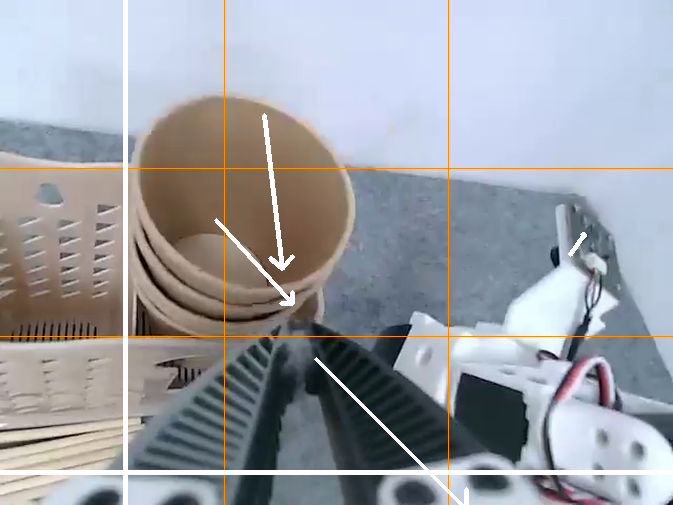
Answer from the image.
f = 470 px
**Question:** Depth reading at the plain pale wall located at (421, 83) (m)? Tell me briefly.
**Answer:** Around 0.418 m.

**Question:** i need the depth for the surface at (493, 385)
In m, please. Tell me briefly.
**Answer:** Close to 0.173 m.

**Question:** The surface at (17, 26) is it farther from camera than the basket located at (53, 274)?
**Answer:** Yes

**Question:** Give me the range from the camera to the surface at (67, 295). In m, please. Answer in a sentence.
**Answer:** Its depth is about 0.276 m.

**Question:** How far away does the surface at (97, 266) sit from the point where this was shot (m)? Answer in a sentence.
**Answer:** The depth is 0.254 m.

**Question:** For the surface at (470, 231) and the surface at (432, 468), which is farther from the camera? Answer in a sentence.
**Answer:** I'd go with the surface at (470, 231).

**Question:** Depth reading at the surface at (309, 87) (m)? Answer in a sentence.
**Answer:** The surface at (309, 87) sits about 0.393 m away.

